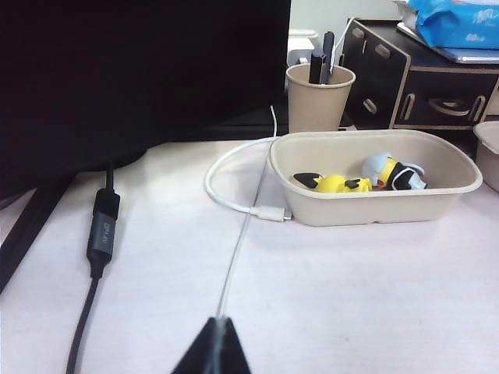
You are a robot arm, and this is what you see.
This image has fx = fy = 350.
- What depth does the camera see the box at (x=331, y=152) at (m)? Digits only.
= 0.385
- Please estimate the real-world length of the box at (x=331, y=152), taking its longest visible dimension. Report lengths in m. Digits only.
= 0.177
